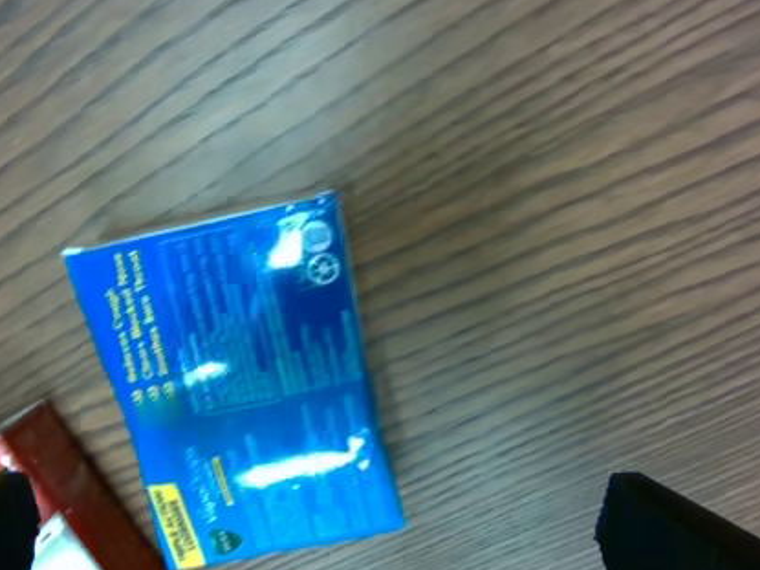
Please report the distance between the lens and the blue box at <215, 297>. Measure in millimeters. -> 171
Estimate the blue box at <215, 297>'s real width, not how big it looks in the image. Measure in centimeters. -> 7.5
